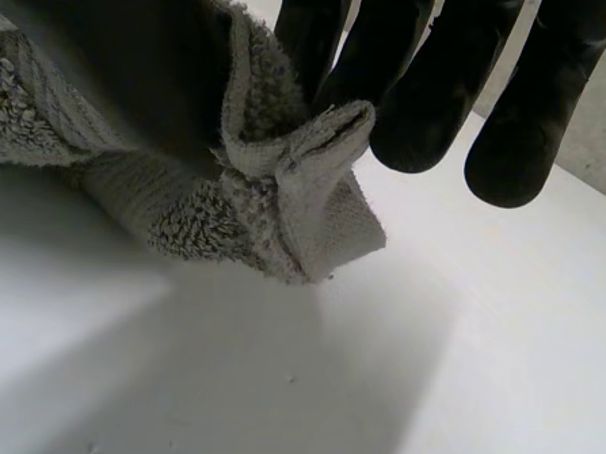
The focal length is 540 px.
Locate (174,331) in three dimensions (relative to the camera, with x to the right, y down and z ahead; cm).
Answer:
(-4.0, 3.2, 16.9)

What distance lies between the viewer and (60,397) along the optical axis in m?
0.139

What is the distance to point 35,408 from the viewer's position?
134 millimetres

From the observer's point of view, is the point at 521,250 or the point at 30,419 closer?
the point at 30,419

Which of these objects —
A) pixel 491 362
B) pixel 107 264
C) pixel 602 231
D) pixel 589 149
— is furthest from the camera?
pixel 589 149

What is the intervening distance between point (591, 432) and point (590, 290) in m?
0.146

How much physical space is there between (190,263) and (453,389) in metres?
0.111

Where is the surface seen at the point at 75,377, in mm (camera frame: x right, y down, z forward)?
(-59, 39, 145)

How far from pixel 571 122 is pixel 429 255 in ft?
1.405

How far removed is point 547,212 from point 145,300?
37.0cm

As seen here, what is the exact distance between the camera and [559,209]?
1.520 ft

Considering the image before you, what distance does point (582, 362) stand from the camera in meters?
0.265

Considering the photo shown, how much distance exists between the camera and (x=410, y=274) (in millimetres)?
257

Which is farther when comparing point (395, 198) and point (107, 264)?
point (395, 198)

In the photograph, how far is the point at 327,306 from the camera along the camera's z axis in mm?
211

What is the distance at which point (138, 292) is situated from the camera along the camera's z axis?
17.5 cm

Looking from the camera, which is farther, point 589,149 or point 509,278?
point 589,149

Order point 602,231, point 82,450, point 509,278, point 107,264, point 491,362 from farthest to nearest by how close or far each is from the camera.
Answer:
point 602,231, point 509,278, point 491,362, point 107,264, point 82,450

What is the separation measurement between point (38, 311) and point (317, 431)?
0.289ft

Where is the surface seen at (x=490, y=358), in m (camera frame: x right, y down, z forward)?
(0.083, 0.058, 0.233)

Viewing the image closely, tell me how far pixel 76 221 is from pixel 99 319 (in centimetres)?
4.3

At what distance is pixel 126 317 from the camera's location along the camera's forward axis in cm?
16.5

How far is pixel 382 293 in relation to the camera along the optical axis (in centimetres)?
23.5
